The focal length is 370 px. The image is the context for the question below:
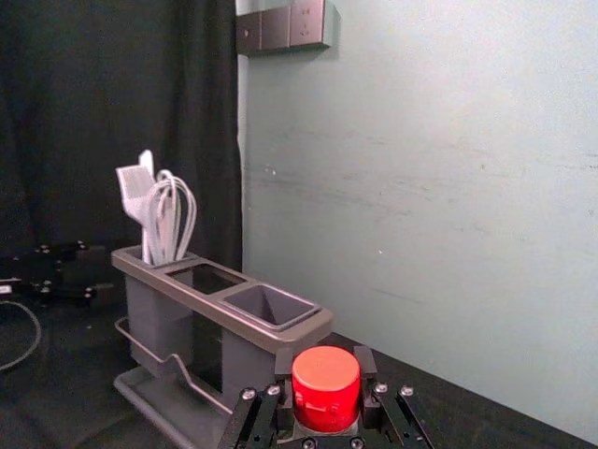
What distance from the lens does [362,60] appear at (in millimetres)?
756

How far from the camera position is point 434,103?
26.94 inches

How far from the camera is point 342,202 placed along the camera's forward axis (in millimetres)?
844

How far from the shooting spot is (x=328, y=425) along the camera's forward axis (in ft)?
0.435

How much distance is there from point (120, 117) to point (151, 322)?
648 mm

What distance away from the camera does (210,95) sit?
923 millimetres

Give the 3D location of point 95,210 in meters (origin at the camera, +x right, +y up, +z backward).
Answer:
(-0.478, 0.034, -0.863)

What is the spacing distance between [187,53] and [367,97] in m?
0.452

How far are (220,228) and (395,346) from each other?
0.540 meters

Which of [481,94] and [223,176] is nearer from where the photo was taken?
[481,94]

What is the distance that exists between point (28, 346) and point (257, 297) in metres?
0.365

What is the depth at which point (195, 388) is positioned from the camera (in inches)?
11.91

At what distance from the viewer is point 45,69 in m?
0.729

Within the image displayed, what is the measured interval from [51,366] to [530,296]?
73.2 cm

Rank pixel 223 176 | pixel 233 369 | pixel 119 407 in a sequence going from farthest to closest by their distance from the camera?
pixel 223 176, pixel 119 407, pixel 233 369

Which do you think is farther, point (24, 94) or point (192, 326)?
point (24, 94)

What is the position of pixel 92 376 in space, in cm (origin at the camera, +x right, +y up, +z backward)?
(-23.8, -17.5, -42.3)

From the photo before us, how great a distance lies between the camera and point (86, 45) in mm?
759

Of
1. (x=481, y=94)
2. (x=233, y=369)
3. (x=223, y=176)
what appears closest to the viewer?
(x=233, y=369)

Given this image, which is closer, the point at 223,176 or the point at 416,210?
the point at 416,210

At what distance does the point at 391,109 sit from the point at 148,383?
63.3 cm

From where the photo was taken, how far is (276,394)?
0.134 meters

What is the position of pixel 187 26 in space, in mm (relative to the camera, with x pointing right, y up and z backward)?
(-263, 470, -863)
